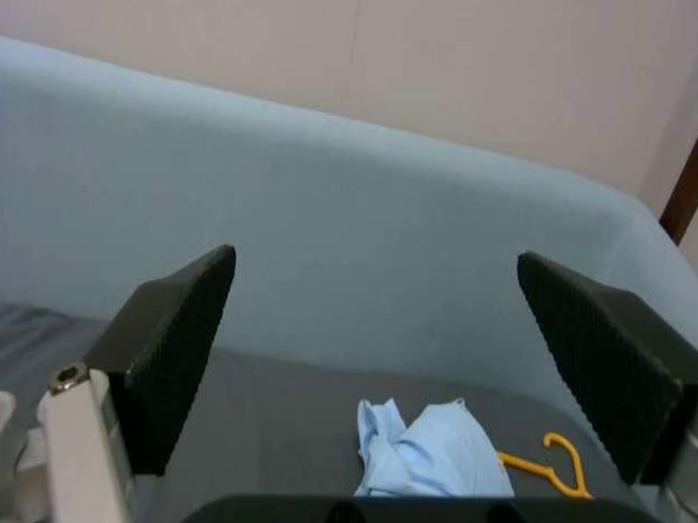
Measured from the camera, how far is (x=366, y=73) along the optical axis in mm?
746

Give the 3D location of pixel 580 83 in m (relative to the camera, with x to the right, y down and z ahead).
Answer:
(0.495, -0.285, 0.769)

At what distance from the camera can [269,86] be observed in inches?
29.40

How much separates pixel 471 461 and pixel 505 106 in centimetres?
56.3

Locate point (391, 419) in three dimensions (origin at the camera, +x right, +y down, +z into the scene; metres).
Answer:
(0.059, 0.165, 0.500)

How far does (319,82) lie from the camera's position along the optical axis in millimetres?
750

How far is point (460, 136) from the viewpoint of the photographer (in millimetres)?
797

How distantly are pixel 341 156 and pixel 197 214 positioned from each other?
0.287 m

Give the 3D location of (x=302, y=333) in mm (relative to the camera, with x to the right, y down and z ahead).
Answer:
(-99, 116, 769)

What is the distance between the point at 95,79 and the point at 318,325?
1.717 ft

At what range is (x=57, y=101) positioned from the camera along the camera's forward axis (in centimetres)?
61.1

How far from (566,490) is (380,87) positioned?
64.6 centimetres

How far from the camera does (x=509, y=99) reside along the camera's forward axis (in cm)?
77.5

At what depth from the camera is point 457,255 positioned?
73.0 centimetres

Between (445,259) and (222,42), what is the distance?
1.815 feet

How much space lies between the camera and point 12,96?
606mm

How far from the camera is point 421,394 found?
2.333 ft

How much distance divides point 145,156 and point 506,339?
2.563 feet
